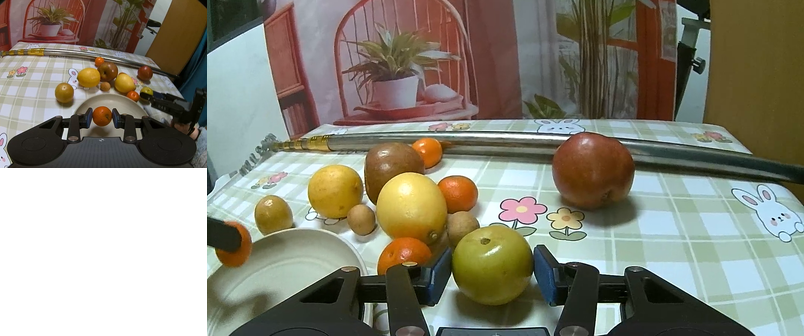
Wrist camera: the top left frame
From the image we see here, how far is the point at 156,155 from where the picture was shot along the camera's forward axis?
0.038 m

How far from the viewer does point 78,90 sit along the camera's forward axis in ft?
0.848

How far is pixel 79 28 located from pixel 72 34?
66 mm

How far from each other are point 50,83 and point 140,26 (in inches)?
30.54

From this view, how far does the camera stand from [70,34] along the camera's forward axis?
0.569 metres

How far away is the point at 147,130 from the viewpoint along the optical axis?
68 mm

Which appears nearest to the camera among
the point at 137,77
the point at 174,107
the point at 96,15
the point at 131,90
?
the point at 174,107

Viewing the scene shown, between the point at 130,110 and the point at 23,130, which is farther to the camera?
the point at 130,110

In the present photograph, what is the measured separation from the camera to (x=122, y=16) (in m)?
0.549

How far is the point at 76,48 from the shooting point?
1.403 feet

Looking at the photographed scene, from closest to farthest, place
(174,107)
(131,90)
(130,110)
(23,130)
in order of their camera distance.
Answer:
(23,130) → (174,107) → (130,110) → (131,90)

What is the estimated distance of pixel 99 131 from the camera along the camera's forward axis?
7.50 inches

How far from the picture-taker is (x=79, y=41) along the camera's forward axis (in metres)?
0.636

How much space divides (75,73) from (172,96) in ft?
1.090

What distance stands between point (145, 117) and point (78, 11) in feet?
2.151

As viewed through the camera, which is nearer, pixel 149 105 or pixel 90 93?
pixel 90 93

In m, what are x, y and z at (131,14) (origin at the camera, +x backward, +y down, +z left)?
(-0.543, -0.538, -0.227)

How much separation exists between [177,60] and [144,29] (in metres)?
0.548

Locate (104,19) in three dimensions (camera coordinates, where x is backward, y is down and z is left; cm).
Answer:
(-54.8, -46.5, -2.5)

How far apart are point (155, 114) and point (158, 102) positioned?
9.5 centimetres

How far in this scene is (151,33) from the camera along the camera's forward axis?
0.815 metres

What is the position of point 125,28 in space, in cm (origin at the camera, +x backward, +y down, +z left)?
(-63.3, -44.5, -18.8)

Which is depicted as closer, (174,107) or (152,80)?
(174,107)
